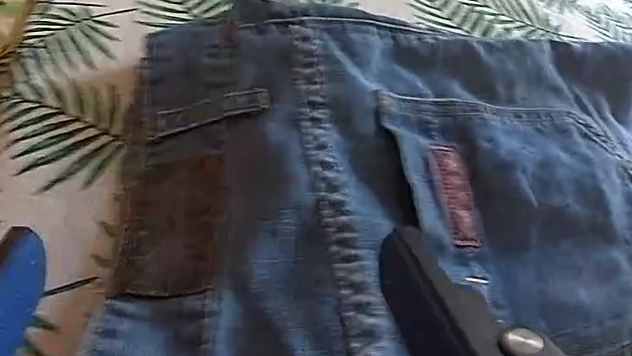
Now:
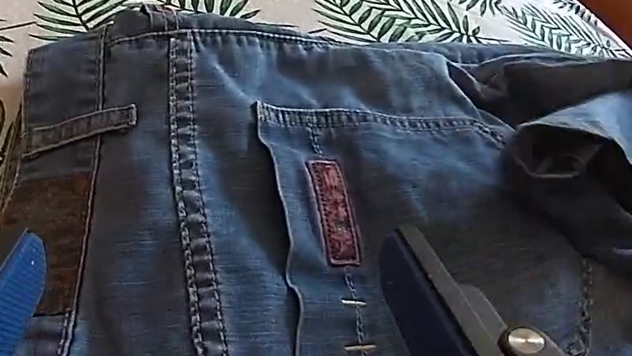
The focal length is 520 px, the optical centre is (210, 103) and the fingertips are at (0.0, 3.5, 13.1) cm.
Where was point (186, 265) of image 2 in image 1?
[329, 242]
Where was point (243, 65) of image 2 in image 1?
[362, 53]
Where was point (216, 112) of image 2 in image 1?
[343, 98]
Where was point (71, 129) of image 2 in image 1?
[199, 113]
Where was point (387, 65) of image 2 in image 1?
[493, 57]
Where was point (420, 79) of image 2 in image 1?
[523, 70]
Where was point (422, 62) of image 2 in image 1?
[525, 54]
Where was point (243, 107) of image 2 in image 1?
[366, 94]
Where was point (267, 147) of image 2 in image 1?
[392, 132]
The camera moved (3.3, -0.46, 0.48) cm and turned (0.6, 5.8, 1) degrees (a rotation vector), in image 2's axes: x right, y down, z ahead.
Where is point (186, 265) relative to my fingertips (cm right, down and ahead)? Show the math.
In image 1: (329, 242)
Lens distortion: too large to triangulate
Depth by eye ~ 17.4 cm
Right of the camera ~ -0.8 cm
Down from the camera ~ 5.6 cm
From the fingertips = (right, down, depth) - fingertips = (-0.8, 5.6, 17.4) - (0.0, 3.5, 13.1) = (-0.8, 2.1, 4.3) cm
Between the fingers? no
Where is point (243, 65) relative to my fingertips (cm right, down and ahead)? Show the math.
In image 1: (362, 53)
Lens distortion: too large to triangulate
Depth by eye ~ 24.7 cm
Right of the camera = (x - centre x) * depth / focal length = (243 - 210) * 24.7 / 520 = 1.6 cm
Down from the camera = (y - centre y) * depth / focal length = (65 - 103) * 24.7 / 520 = -1.8 cm
From the fingertips = (right, down, depth) - fingertips = (1.6, -1.8, 24.7) - (0.0, 3.5, 13.1) = (1.6, -5.3, 11.6) cm
Between the fingers? no
